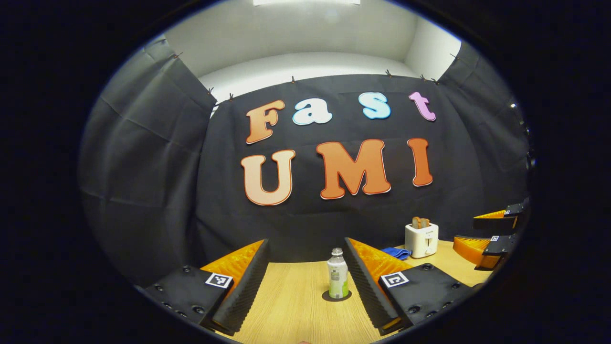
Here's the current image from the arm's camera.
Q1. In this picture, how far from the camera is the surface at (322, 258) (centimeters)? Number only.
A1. 64

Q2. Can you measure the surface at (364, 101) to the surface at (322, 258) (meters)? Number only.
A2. 1.02

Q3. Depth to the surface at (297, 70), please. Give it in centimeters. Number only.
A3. 113

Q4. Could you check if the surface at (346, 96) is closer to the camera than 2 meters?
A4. yes

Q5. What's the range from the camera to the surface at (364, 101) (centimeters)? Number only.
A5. 78

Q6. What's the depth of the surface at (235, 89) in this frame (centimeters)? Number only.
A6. 120

